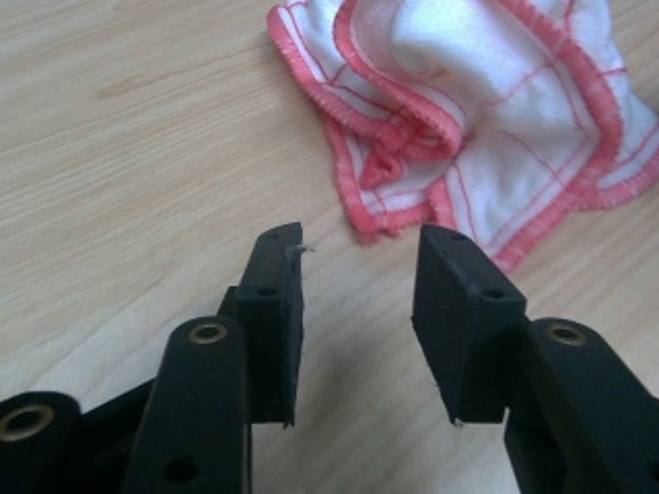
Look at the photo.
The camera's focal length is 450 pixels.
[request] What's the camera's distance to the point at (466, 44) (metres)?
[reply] 0.116 m
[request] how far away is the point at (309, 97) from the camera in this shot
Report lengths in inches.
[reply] 7.2 in
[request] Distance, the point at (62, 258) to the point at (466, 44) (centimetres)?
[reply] 13.7 cm
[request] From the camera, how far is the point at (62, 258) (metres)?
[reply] 0.142 m
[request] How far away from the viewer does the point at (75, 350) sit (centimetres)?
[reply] 12.7 cm
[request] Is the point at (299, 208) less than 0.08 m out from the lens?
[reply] no
